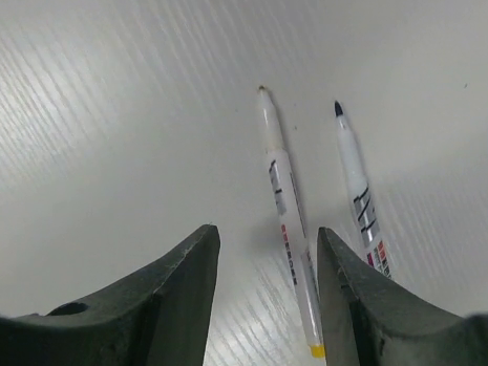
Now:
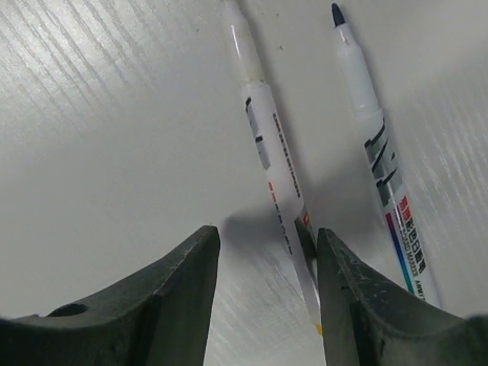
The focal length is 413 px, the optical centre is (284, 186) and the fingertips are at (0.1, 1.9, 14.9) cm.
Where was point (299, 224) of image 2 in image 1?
[304, 259]
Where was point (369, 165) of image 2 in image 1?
[356, 215]
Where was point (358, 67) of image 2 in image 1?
[351, 145]
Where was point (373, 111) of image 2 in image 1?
[360, 177]
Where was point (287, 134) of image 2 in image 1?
[297, 189]
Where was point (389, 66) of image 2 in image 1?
[371, 147]
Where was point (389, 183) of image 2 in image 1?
[370, 230]
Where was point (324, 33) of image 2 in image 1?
[328, 120]
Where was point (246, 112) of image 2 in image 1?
[268, 171]
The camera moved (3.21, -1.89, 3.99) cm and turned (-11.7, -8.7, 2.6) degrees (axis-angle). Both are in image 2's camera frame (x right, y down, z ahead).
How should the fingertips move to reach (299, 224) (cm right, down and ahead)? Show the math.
Match in image 1: (304, 259)
Lens distortion: small
With the camera's turn undone = (304, 259) rotated by (11.7, 8.7, -2.6) degrees = (369, 172)
Shift in x = 369 - 299 = 70 px
Pixels from centre = 369 - 284 = 85 px
Depth = (focal length * move right - pixels from centre * move ahead) / shift = (413 * 3.21 - 85 * 3.99) / 70 = (1325.73 - 339.15) / 70 = 986.58 / 70 = 14.1 cm
Right of the camera = (x - centre x) * depth / focal length = (299 - 284) * 14.1 / 413 = 0.5 cm
Down from the camera = (y - centre y) * depth / focal length = (224 - 186) * 14.1 / 413 = 1.3 cm
From the fingertips = (right, down, depth) - fingertips = (0.5, 1.3, 14.1) - (0.1, 1.9, 14.9) = (0.4, -0.6, -0.8) cm
Between the fingers? yes
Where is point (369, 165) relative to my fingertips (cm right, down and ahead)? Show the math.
Match in image 1: (356, 215)
Lens distortion: small
With the camera's turn undone = (356, 215) rotated by (11.7, 8.7, -2.6) degrees = (423, 125)
Shift in x = 423 - 369 = 54 px
Pixels from centre = 423 - 284 = 139 px
Depth = (focal length * move right - pixels from centre * move ahead) / shift = (413 * 3.21 - 139 * 3.99) / 54 = (1325.73 - 554.61) / 54 = 771.12 / 54 = 14.3 cm
Right of the camera = (x - centre x) * depth / focal length = (369 - 284) * 14.3 / 413 = 2.9 cm
Down from the camera = (y - centre y) * depth / focal length = (165 - 186) * 14.3 / 413 = -0.7 cm
From the fingertips = (right, down, depth) - fingertips = (2.9, -0.7, 14.3) - (0.1, 1.9, 14.9) = (2.8, -2.6, -0.6) cm
Between the fingers? no
